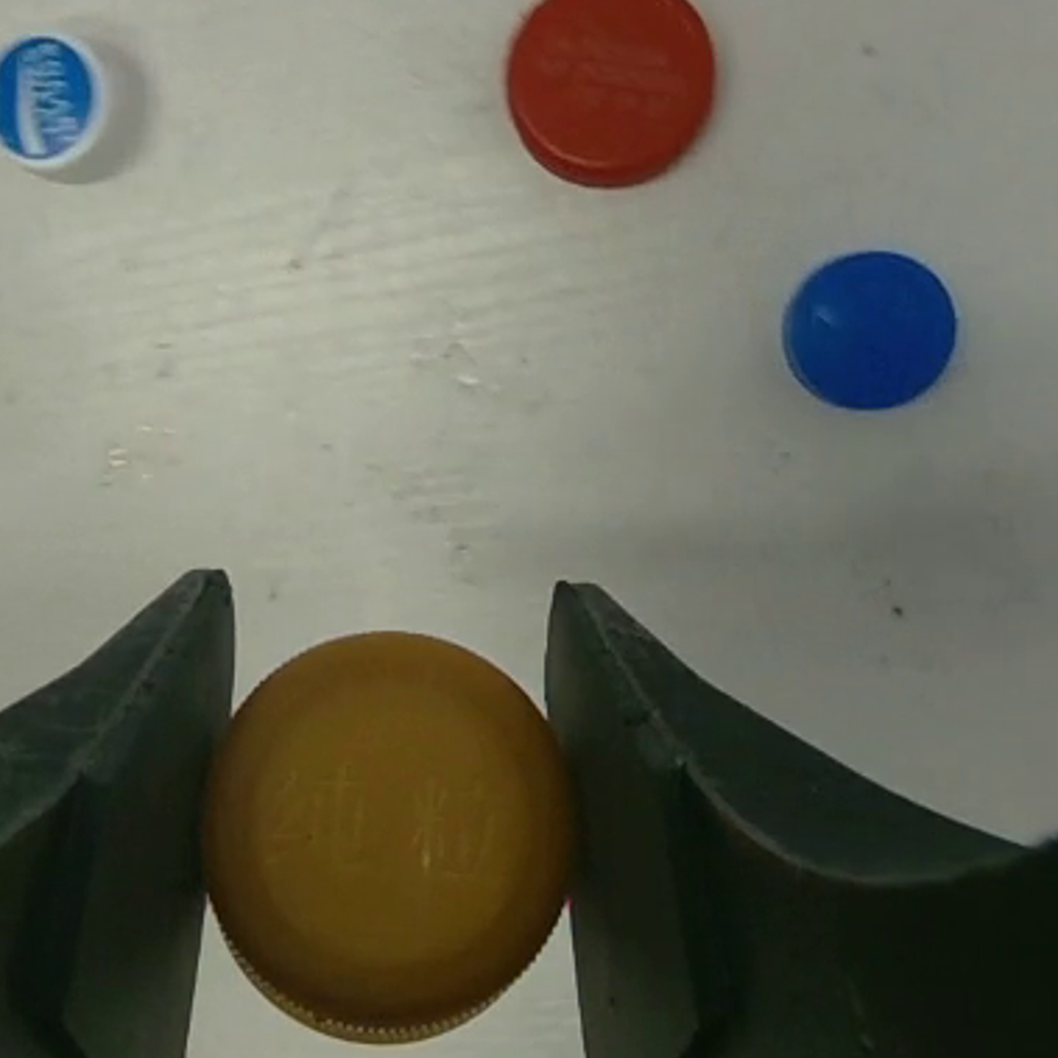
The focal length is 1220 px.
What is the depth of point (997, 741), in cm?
23.5
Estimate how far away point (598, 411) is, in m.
0.243
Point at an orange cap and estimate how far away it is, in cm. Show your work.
Location: (389, 830)
Opposite edges: (389, 632), (389, 1042)
Apparent span = 1042 − 632 = 410 px
Physical span ≈ 4.1 cm
Depth = focal length × physical span / apparent span = 1220 × 4.1 / 410 = 12.2 cm
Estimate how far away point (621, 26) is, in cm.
22.6
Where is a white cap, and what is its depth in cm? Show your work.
Location: (57, 99)
Opposite edges: (44, 34), (44, 168)
Apparent span = 168 − 34 = 134 px
Physical span ≈ 2.6 cm
Depth = focal length × physical span / apparent span = 1220 × 2.6 / 134 = 23.7 cm
